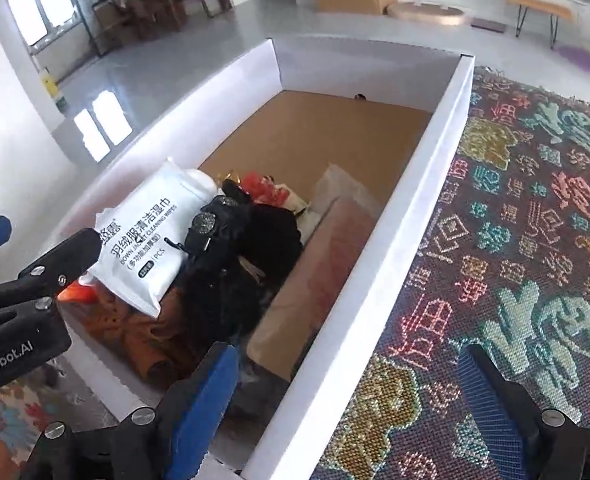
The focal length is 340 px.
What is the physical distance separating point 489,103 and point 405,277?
34.8 cm

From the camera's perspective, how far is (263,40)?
0.473 meters

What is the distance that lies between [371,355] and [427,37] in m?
2.326

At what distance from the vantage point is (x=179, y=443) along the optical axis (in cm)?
6.8

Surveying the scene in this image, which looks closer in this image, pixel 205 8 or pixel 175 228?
pixel 175 228

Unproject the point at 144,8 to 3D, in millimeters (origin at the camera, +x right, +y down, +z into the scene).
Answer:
(-2017, -2903, 3247)

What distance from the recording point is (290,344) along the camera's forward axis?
23.9 centimetres

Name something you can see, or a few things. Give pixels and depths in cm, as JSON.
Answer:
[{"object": "pack", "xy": [146, 244], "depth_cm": 23.4}, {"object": "patterned woven cloth", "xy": [568, 322], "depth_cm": 22.3}, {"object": "pink sheet", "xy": [343, 222], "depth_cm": 28.8}]

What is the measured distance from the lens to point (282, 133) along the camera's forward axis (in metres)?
0.466

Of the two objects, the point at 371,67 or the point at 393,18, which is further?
the point at 393,18

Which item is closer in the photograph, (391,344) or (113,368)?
(113,368)

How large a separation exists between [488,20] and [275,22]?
6.026 ft

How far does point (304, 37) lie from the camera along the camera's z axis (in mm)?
445

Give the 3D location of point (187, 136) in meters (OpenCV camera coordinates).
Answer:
(-0.145, -0.137, 0.421)

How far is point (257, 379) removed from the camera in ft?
0.748

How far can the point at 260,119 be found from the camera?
504 mm

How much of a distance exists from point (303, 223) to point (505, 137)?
30.8 cm

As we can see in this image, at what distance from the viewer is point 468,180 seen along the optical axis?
1.134ft
